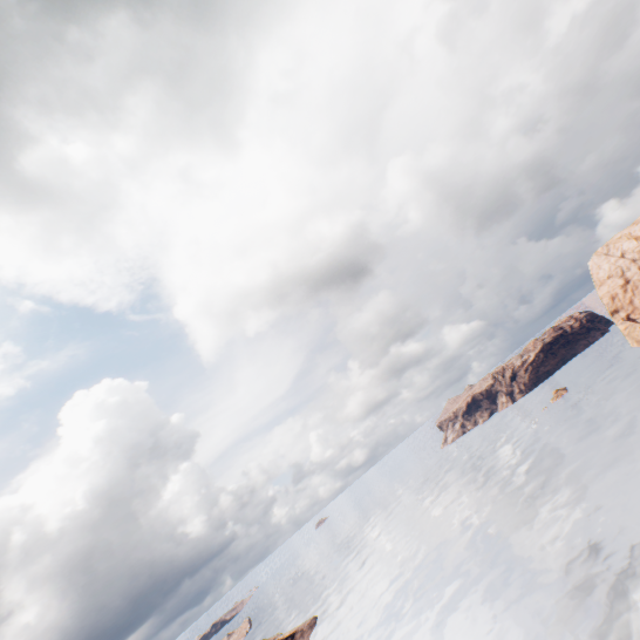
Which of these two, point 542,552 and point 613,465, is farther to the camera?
point 613,465

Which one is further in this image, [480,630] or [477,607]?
[477,607]

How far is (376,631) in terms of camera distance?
255ft

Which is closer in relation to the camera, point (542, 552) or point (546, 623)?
point (546, 623)

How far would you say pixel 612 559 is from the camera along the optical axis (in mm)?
48877

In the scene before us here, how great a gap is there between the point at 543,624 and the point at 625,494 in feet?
77.1

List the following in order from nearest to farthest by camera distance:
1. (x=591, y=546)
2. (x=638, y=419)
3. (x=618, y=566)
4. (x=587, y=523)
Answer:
(x=618, y=566) < (x=591, y=546) < (x=587, y=523) < (x=638, y=419)

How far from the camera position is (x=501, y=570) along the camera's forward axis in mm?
64697

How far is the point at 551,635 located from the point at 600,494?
2659 centimetres

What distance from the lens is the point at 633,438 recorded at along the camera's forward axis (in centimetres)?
7047

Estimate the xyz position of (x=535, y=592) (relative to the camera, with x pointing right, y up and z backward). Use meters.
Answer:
(28.70, -36.42, -53.85)

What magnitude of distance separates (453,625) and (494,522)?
89.3ft

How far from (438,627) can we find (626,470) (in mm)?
39027

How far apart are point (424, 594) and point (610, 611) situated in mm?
41821

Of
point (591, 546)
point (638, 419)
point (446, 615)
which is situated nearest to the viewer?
point (591, 546)

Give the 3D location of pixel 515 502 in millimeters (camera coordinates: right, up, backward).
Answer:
(40926, -38165, -83497)

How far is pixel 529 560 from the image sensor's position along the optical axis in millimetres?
61314

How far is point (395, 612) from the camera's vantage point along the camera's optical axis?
7916 cm

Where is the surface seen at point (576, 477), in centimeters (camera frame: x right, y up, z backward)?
(4723, -2890, -7353)

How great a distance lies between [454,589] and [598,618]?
32284 millimetres

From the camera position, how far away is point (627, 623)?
131 ft

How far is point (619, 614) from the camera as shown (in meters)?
41.5

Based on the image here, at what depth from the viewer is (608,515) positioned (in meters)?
56.9
